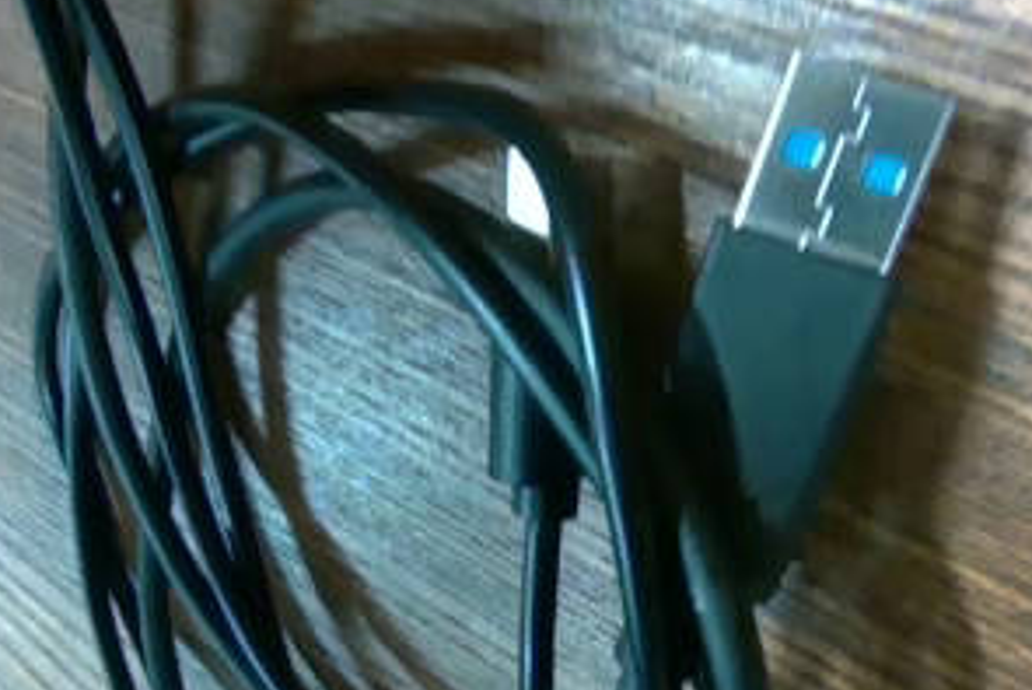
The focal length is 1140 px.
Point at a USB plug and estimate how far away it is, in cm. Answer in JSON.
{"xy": [785, 330], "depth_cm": 8.7}
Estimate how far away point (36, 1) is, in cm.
12.5
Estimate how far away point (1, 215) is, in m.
0.157
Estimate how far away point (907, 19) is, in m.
0.084
